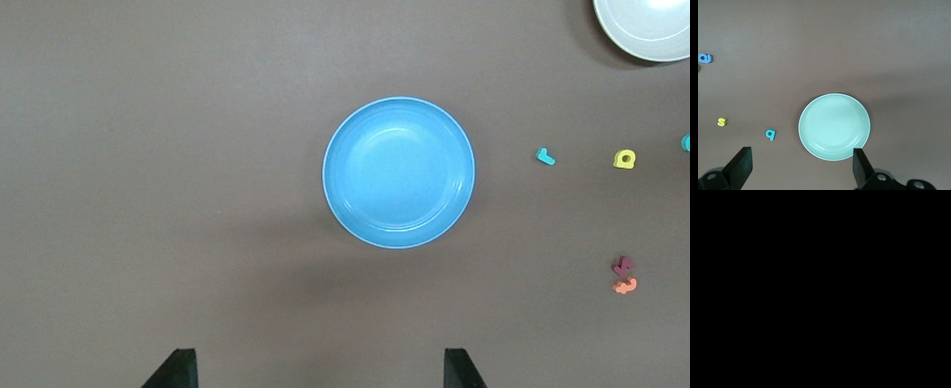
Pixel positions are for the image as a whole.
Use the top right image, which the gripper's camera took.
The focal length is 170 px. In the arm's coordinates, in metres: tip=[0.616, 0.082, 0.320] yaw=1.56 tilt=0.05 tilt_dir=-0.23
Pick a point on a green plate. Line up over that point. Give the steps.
Green plate: at (833, 126)
Going straight down, the gripper lands at: (811, 91)
Gap right in the image ≈ 0.063 m
Gap up in the image ≈ -0.102 m
Image right, in the arm's axes = (cos(yaw), sin(yaw)) = (cos(1.56), sin(1.56)) = (0.011, 1.000)
Image up, in the arm's axes = (-sin(yaw), cos(yaw)) = (-1.000, 0.011)
Move = gap right * image right + gap up * image up = 0.063 * (0.011, 1.000) + (-0.102) * (-1.000, 0.011) = (0.103, 0.062) m
Goal = tip + move = (0.616, 0.082) + (0.103, 0.062) = (0.719, 0.144) m
Length of the move = sqrt(0.103^2 + 0.062^2) = 0.120 m
Lined up before moving (within 0.02 m)? 0.120 >= 0.02, so no
